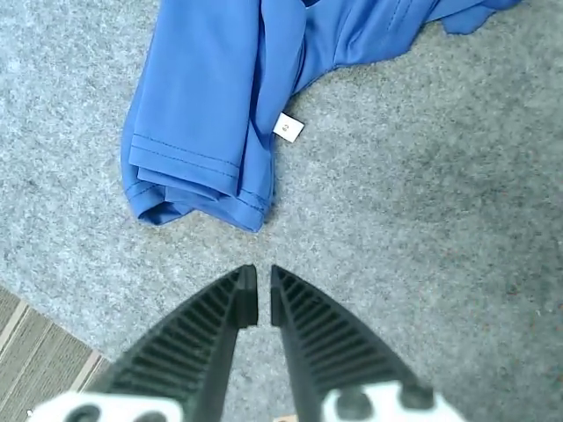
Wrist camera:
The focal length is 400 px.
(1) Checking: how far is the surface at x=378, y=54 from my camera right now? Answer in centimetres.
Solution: 19.3 centimetres.
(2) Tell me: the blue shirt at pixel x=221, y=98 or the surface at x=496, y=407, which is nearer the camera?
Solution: The blue shirt at pixel x=221, y=98 is closer to the camera.
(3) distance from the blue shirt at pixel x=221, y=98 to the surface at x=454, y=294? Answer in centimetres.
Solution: 16.9 centimetres
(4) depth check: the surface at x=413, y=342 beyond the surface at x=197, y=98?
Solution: yes
